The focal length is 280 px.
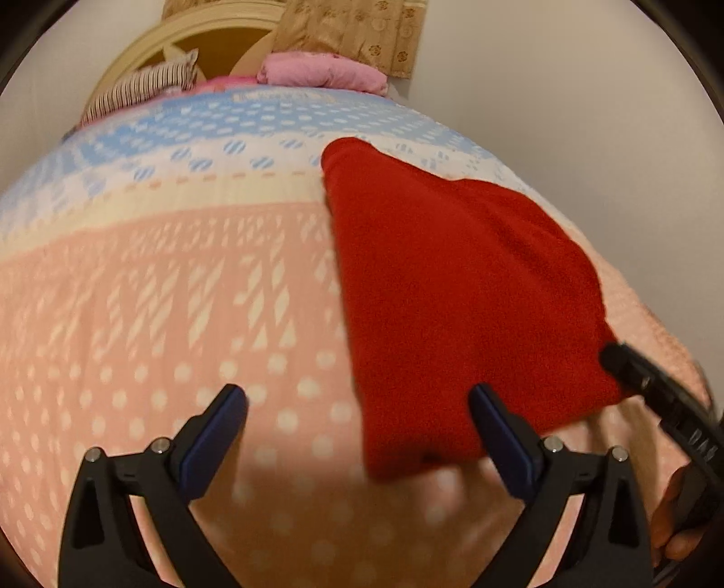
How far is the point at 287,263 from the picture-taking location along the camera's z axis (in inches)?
7.47

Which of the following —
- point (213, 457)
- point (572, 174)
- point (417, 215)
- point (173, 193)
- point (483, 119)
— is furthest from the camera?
point (483, 119)

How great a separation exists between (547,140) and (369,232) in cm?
161.4

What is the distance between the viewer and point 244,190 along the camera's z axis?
246 millimetres

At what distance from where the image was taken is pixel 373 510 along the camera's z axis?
0.101m

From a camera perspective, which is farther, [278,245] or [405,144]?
[405,144]

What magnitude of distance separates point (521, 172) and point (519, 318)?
1675 mm

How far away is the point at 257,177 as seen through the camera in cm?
26.6

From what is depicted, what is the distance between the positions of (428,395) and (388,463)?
35 millimetres

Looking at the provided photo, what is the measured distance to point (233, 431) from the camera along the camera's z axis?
97 mm

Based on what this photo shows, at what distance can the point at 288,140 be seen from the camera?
34.8cm

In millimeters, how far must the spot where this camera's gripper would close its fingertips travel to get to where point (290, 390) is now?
32

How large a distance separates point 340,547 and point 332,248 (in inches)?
7.58

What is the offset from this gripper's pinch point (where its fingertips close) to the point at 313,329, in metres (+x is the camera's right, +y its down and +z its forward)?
(-0.023, -0.024, 0.028)

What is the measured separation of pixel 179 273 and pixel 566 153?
64.60 inches

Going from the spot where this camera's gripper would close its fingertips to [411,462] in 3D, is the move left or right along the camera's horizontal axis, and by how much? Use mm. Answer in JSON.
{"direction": "right", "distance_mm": 25}

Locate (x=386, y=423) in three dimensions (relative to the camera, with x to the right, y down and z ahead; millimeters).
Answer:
(14, 48, 112)

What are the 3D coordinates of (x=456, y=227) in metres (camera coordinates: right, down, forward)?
(0.069, -0.056, 0.173)

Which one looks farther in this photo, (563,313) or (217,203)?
(217,203)

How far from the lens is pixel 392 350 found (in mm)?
128

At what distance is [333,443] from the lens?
0.388ft

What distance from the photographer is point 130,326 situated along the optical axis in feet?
0.436

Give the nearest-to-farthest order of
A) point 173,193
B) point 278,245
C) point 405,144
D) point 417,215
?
point 417,215 → point 278,245 → point 173,193 → point 405,144

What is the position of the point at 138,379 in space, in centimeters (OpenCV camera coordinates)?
(-11.8, 3.8, 11.5)

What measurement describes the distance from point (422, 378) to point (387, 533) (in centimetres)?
7.4

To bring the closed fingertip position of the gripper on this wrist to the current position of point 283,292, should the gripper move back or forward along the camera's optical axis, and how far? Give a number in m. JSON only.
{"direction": "forward", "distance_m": 0.041}

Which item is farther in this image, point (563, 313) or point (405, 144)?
point (405, 144)
